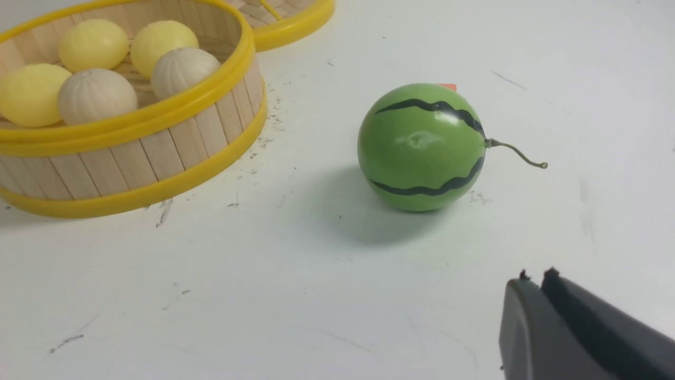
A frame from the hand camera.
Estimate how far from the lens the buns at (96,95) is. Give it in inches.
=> 12.8 in
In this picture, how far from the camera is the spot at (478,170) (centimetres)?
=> 27.5 cm
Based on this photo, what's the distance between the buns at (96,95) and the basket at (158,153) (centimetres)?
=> 6.5 cm
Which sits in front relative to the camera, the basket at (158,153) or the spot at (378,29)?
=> the basket at (158,153)
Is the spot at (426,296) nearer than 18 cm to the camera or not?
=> no
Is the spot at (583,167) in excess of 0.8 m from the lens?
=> no
